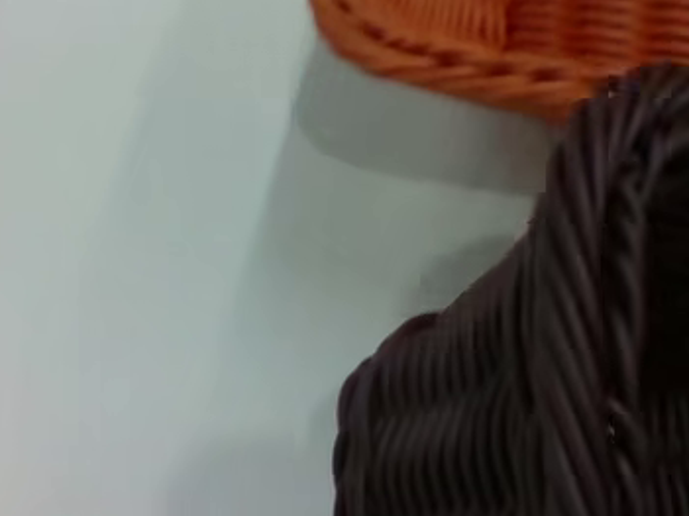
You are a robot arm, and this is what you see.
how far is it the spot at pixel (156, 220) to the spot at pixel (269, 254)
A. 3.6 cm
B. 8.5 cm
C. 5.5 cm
C. 5.5 cm
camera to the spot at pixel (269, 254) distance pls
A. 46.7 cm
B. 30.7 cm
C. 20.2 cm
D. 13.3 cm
A. 46.7 cm
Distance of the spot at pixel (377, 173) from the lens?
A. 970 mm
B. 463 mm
B. 463 mm
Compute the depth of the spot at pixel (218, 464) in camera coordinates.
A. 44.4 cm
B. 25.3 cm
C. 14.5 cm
A. 44.4 cm
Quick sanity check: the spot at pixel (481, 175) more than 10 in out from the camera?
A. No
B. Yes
B. Yes
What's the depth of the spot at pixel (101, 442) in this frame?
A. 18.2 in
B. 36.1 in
A. 18.2 in
